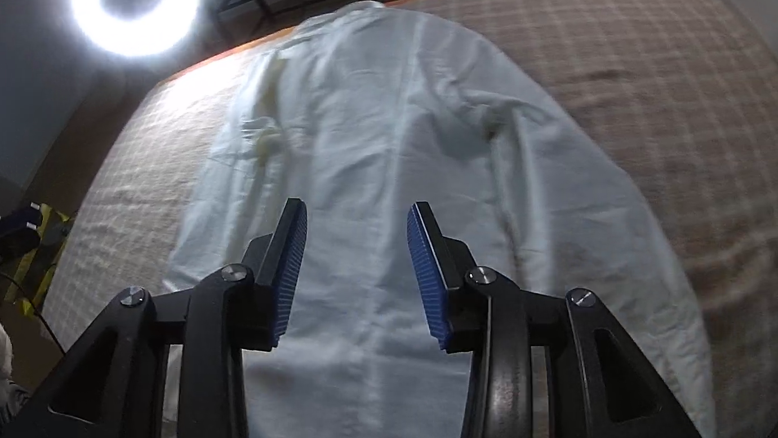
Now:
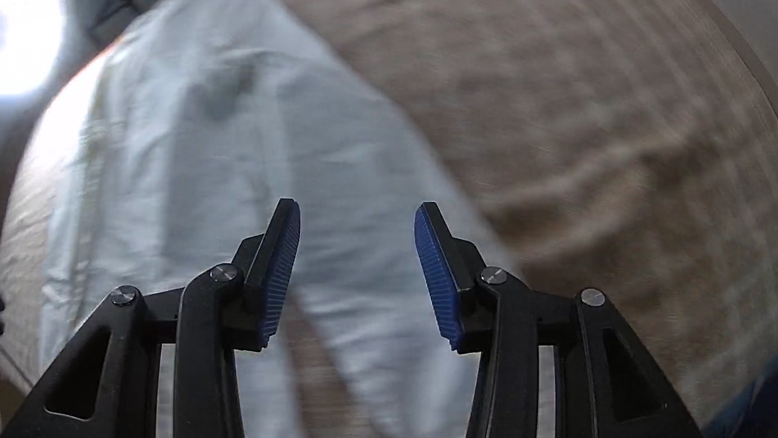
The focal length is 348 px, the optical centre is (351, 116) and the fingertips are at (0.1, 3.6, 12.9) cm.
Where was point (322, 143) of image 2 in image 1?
[585, 202]
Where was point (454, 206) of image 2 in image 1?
[671, 267]
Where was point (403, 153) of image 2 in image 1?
[643, 220]
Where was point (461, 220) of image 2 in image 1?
[674, 278]
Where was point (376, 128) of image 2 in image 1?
[628, 196]
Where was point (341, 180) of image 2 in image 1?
[596, 237]
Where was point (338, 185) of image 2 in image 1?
[594, 241]
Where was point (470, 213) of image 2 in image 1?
[680, 272]
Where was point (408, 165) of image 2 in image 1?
[645, 230]
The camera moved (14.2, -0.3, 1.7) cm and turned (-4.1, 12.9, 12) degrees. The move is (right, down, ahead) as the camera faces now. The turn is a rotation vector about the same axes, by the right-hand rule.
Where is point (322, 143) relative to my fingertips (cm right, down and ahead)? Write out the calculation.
In image 1: (585, 202)
Lens distortion: too large to triangulate
Depth ≈ 21.9 cm
Right of the camera = (x - centre x) × depth / focal length = (322 - 351) × 21.9 / 348 = -1.8 cm
Down from the camera = (y - centre y) × depth / focal length = (143 - 116) × 21.9 / 348 = 1.7 cm
From the fingertips = (right, down, depth) - fingertips = (-1.8, 1.7, 21.9) - (0.1, 3.6, 12.9) = (-1.9, -1.9, 9.0) cm
Is that point where the fingertips would close? no
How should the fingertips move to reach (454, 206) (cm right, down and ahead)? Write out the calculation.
In image 1: (671, 267)
Lens distortion: too large to triangulate
Depth ≈ 17.5 cm
Right of the camera ≈ 5.5 cm
Down from the camera ≈ 4.8 cm
From the fingertips = (right, down, depth) - fingertips = (5.5, 4.8, 17.5) - (0.1, 3.6, 12.9) = (5.4, 1.2, 4.6) cm
Is that point where the fingertips would close? no
